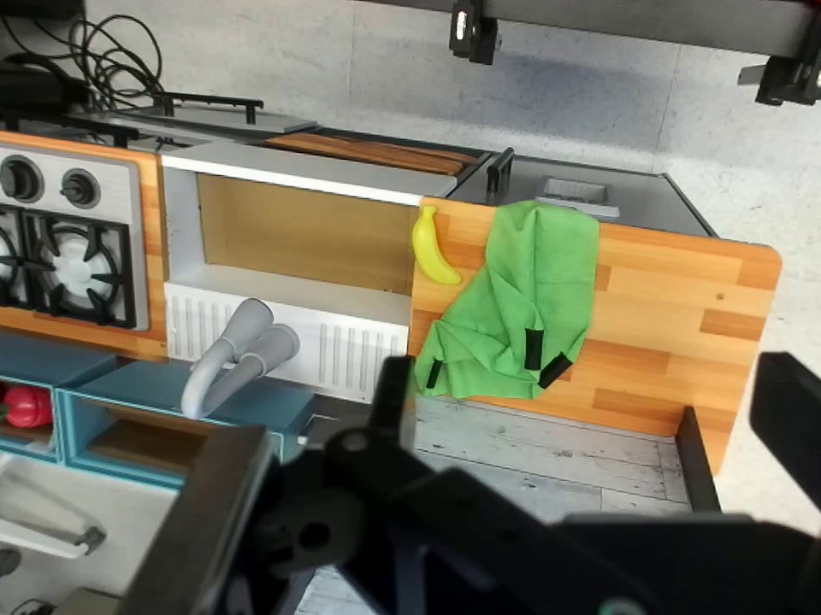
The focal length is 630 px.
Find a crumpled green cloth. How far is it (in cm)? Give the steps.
Pixel: (533, 281)
Edge pixels: (480, 395), (563, 207)
Size in the image = √((563 − 480)² + (395 − 207)²) = 206 px
Physical size ≈ 23.8 cm
Depth = focal length × physical size / size in the image = 630 × 23.8 / 206 = 72.8 cm
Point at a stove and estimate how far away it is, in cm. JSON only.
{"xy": [30, 247], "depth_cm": 85.2}
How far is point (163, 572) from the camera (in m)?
0.082
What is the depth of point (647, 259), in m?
0.675
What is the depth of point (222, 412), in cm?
74.3
